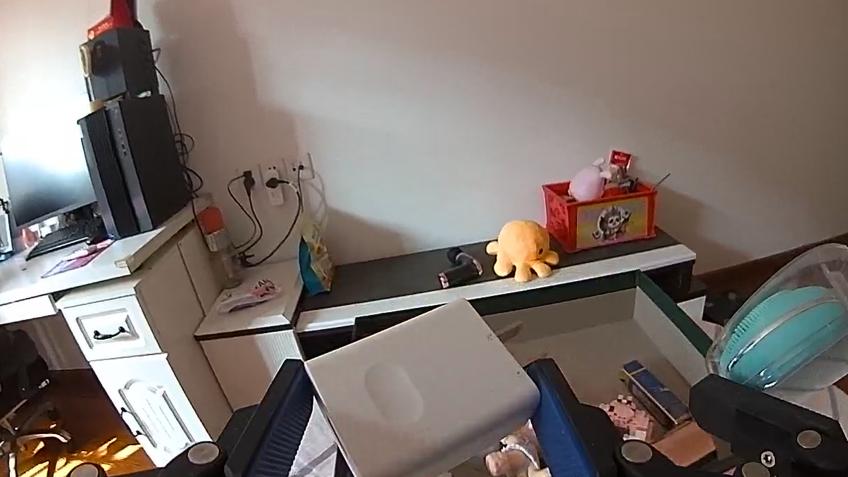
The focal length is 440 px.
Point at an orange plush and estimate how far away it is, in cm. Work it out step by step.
Position in the image: (521, 249)
Edges: (494, 263), (550, 240)
Span in the image = sqrt((550 - 494)**2 + (263 - 240)**2) = 61 px
Physical span ~ 17.1 cm
Depth = focal length * physical span / span in the image = 440 * 17.1 / 61 = 123.3 cm
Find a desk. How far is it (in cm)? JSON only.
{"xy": [74, 277], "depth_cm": 84.0}
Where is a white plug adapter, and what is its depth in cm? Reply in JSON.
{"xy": [419, 397], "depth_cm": 9.6}
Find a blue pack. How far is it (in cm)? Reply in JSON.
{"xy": [655, 390], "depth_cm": 28.9}
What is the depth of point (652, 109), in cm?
132.5
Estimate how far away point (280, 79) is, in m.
1.221
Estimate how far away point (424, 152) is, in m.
1.337
